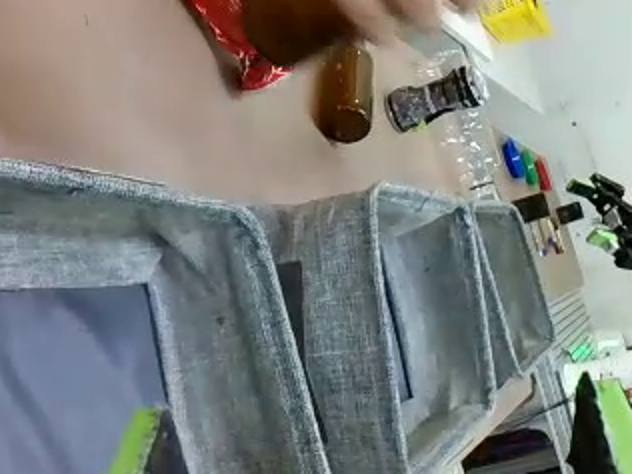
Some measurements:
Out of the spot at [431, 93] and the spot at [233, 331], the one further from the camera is the spot at [431, 93].
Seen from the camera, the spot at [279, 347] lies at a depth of 44cm.
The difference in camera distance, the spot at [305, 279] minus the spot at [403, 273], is -26cm.
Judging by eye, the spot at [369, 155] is 84cm from the camera.
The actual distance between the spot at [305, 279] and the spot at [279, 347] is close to 7cm.
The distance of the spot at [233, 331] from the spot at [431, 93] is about 57cm.
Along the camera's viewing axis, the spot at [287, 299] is 50cm out.
